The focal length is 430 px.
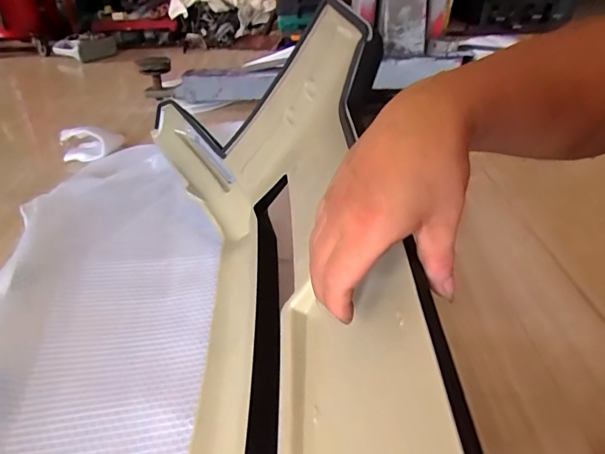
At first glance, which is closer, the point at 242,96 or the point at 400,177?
the point at 400,177

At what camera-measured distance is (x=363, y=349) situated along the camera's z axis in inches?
12.25

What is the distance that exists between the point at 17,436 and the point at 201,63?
213.7cm

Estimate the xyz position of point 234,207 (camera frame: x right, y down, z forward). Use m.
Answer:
(-0.130, -0.037, 0.812)

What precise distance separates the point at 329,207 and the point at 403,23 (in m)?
1.32

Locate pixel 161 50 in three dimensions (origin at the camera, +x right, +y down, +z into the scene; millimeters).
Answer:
(-737, -924, 2192)

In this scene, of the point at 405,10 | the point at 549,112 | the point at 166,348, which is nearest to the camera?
the point at 549,112

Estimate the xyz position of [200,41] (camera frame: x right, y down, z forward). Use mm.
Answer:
(-570, -1034, 2350)

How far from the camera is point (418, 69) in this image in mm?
1399

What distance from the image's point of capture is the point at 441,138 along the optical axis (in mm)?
253

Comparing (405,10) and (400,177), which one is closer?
(400,177)

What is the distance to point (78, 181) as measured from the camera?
33.99 inches

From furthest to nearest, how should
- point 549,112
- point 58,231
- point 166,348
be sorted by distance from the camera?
point 58,231 > point 166,348 > point 549,112

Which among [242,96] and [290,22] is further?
[290,22]

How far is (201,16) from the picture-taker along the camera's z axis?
8.196 ft

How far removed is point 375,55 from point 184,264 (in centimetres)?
49.6

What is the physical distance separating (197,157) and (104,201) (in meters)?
0.22

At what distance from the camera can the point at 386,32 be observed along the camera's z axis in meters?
1.40

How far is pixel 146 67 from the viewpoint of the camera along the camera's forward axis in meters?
1.36

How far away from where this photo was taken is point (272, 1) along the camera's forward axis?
8.533 ft

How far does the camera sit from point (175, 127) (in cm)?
93.2

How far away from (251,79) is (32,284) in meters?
1.03

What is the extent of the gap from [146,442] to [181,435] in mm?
43
